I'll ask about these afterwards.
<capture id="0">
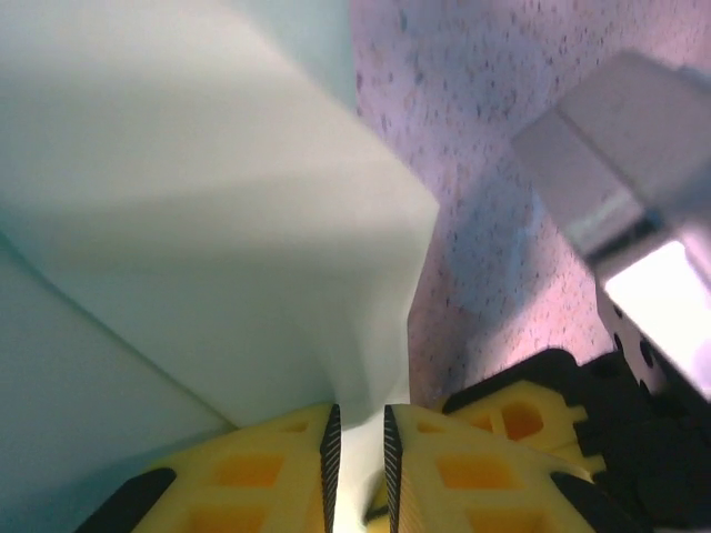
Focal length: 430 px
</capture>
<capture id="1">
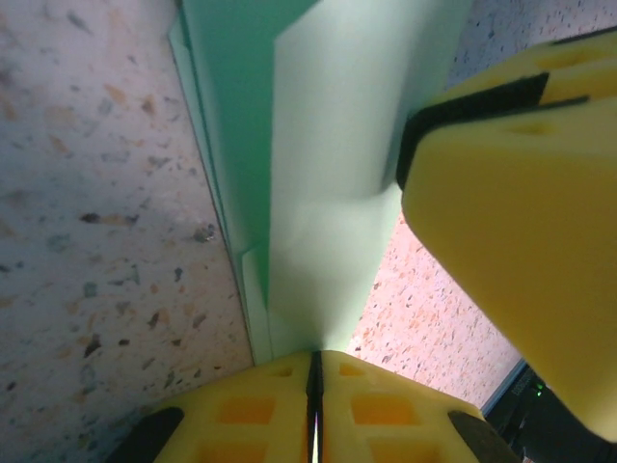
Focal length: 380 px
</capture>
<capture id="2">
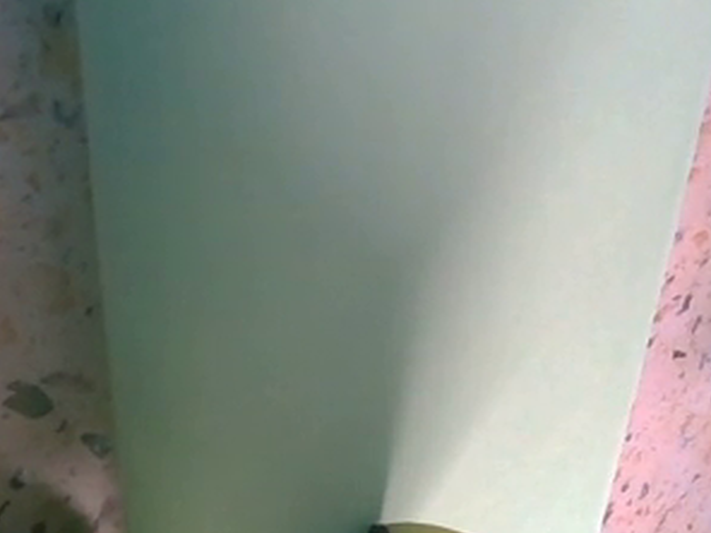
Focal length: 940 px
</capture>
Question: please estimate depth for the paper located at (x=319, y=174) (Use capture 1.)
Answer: 6.6cm

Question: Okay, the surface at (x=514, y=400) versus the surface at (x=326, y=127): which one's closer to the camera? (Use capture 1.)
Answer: the surface at (x=326, y=127)

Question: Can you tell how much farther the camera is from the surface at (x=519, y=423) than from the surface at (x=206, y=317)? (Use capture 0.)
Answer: 3.8cm

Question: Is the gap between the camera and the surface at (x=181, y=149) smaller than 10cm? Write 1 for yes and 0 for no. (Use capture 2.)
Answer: 1

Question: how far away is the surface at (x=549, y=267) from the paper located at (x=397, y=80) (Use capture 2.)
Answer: 3.8cm

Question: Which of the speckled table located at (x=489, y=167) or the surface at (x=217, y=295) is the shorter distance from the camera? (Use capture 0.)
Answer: the surface at (x=217, y=295)

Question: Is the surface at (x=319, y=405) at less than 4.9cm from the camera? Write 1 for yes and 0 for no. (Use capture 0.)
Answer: 0

